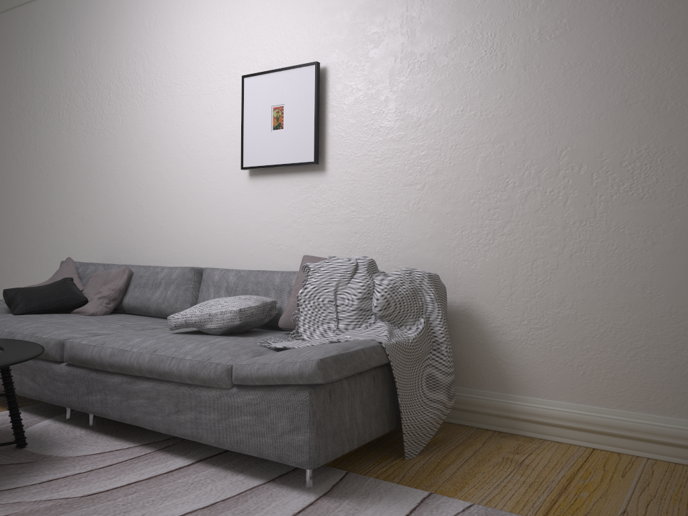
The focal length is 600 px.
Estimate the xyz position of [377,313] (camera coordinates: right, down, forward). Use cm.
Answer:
(4, 24, 259)

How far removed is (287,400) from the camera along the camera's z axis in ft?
6.80

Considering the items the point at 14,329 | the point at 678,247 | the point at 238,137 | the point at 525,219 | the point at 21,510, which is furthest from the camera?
the point at 238,137

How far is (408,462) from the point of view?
2.42 meters

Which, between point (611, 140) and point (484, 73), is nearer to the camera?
point (611, 140)

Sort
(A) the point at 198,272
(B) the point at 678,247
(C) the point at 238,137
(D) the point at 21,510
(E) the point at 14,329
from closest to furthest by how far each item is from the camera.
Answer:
(D) the point at 21,510 < (B) the point at 678,247 < (E) the point at 14,329 < (A) the point at 198,272 < (C) the point at 238,137

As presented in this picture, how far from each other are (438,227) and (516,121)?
2.08 ft

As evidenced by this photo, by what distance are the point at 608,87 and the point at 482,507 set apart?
182cm

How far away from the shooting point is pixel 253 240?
3.70 metres

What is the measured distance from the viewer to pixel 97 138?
4.53m

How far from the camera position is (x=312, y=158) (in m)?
3.37

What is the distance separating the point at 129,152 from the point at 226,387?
8.94 ft

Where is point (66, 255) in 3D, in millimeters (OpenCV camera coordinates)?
(-2414, -24, 4763)

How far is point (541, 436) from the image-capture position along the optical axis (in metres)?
2.74

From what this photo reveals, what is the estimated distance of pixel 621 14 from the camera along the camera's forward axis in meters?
2.56

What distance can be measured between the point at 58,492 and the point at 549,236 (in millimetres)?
2218

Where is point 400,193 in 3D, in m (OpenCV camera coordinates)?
(0.17, -0.34, 3.15)

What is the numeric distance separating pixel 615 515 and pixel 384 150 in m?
2.02

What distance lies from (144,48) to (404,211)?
2438mm

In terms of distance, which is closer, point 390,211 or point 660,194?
point 660,194

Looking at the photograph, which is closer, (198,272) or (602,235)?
(602,235)

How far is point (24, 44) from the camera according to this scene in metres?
5.06

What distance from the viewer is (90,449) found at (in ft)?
8.22
